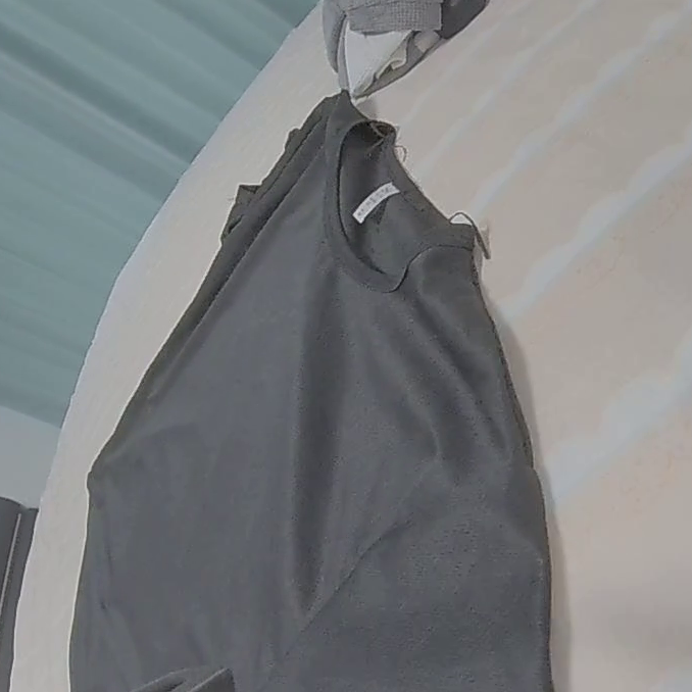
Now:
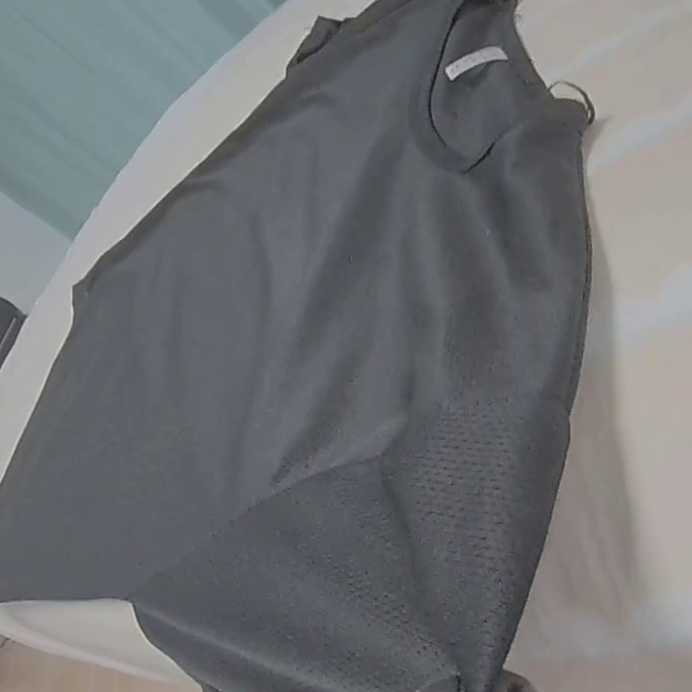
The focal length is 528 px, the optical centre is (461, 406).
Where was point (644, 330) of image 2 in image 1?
[595, 465]
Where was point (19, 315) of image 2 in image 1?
[26, 511]
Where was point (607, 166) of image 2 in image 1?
[528, 311]
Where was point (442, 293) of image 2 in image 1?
[423, 466]
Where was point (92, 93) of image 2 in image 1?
[40, 284]
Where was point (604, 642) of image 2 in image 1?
out of view
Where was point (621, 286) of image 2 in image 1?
[566, 429]
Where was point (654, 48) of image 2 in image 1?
[540, 175]
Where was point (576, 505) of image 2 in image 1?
[580, 626]
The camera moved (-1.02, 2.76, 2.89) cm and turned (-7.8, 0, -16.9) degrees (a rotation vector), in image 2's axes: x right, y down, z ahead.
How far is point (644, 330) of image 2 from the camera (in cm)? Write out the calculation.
In image 1: (595, 465)
Lens distortion: small
With the camera's turn undone = (595, 465) rotated by (7.8, 0, 16.9) degrees = (581, 430)
Disparity in y = 430 - 330 = 100 px
Pixels from centre = 430 - 406 = 24 px
Depth = (focal length * move down - pixels from centre * move ahead) / disparity = (528 * 2.76 - 24 * 2.89) / 100 = (1457.28 - 69.36) / 100 = 1387.92 / 100 = 13.9 cm
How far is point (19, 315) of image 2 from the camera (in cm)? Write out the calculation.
In image 1: (26, 511)
Lens distortion: too large to triangulate
Estimated depth ~ 196.5 cm
